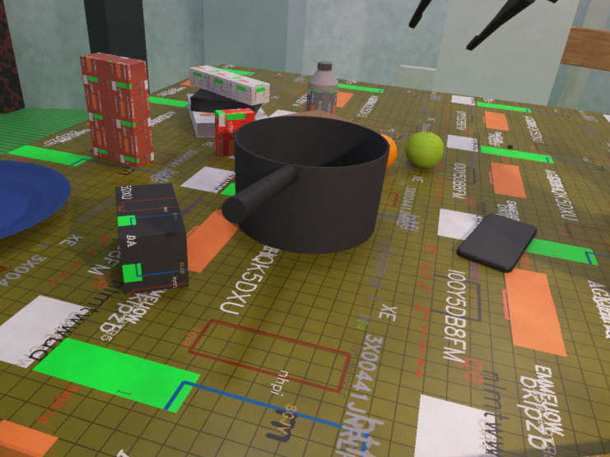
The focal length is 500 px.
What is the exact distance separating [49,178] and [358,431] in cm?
56.5

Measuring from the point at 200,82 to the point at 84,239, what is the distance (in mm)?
552

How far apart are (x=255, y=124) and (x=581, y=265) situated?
464 millimetres

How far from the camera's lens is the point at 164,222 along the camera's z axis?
519 mm

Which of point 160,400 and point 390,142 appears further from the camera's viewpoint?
point 390,142

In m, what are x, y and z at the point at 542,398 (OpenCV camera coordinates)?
(0.205, 0.147, 0.437)

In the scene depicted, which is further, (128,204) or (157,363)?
(128,204)

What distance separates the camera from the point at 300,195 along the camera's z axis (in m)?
0.578

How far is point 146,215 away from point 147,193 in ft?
0.182

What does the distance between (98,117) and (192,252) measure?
13.86 inches

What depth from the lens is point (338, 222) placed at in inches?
23.75

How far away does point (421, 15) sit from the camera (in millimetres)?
476

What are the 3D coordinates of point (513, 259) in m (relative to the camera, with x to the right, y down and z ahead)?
(0.258, 0.038, 0.626)

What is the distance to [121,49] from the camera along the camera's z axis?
2383 millimetres

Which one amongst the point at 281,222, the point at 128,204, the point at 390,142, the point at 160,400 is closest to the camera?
the point at 160,400

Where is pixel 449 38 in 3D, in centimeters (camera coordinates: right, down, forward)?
(53.2, -70.5, 187.3)

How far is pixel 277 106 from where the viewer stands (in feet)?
3.913

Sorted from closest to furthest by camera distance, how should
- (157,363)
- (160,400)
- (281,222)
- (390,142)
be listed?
1. (160,400)
2. (157,363)
3. (281,222)
4. (390,142)

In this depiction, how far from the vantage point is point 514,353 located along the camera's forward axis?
0.486 metres

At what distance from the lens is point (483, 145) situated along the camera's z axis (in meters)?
1.038

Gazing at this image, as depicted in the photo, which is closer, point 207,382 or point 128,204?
point 207,382

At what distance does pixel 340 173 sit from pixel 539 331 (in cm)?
26.7

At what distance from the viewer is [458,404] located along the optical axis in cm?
42.3
